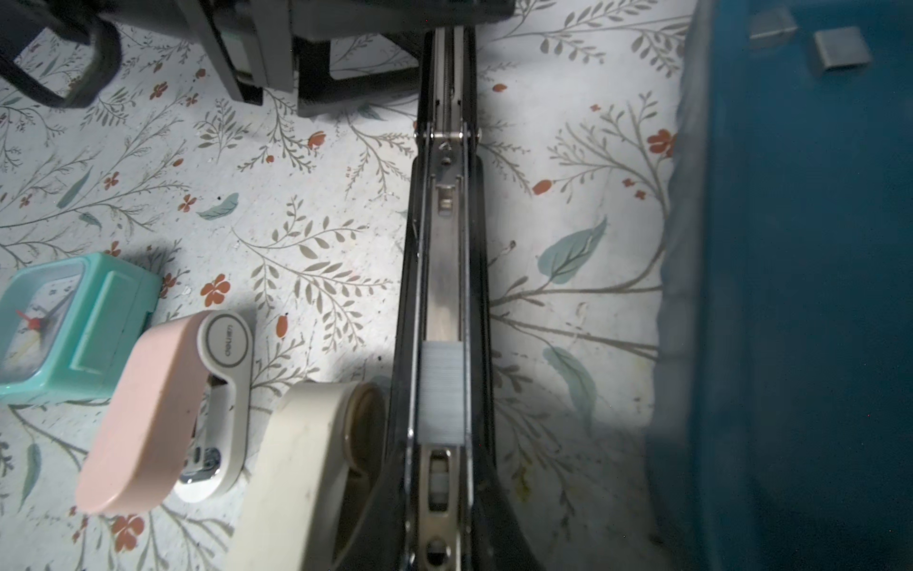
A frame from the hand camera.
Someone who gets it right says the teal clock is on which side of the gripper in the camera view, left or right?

Left

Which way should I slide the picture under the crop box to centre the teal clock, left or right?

Right

